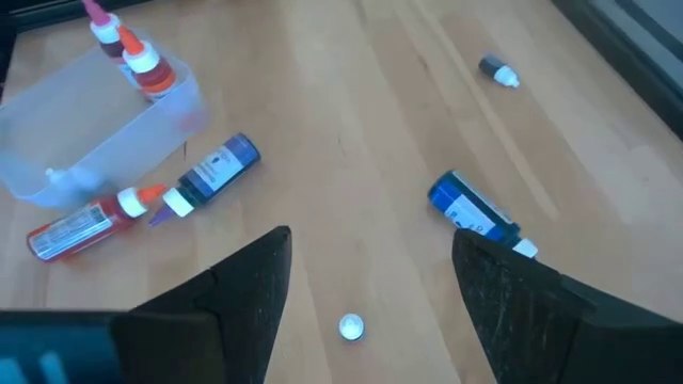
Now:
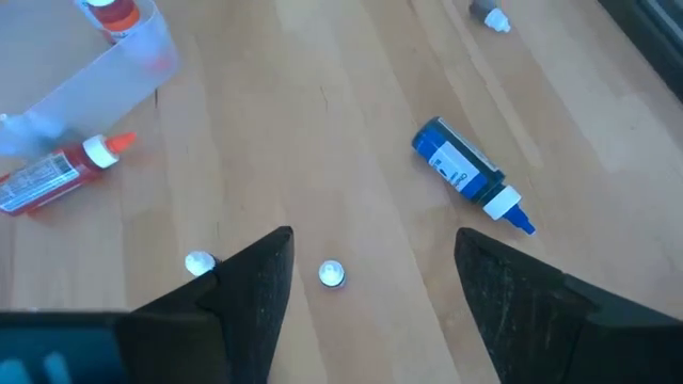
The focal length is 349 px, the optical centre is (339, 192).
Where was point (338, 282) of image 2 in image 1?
[358, 335]
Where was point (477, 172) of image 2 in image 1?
[493, 224]
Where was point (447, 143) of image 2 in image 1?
[463, 196]
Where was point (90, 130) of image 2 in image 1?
[124, 182]
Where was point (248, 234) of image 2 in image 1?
hidden
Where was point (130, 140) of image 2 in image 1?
[160, 191]
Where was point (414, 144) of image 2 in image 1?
[430, 197]
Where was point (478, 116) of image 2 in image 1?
[492, 168]
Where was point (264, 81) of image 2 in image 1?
[285, 135]
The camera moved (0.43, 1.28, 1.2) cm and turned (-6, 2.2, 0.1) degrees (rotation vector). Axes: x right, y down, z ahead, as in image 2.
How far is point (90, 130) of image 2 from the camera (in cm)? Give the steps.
Same point in image 1: (124, 182)
Lens distortion: small
Corrected for the turn = (124, 182) rotated by (6, -2.2, -0.1) degrees = (103, 145)
Disparity in y = 145 - 130 = 15 px
Pixels from centre = 145 - 192 = -47 px
Depth = (focal length * move down - pixels from centre * move ahead) / disparity = (349 * 1.28 - (-47) * 1.2) / 15 = (446.72 - (-56.4)) / 15 = 503.12 / 15 = 33.5 cm
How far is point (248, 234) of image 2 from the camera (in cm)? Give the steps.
Same point in image 1: hidden, so can't triangulate
Estimated depth ≈ 29.8 cm
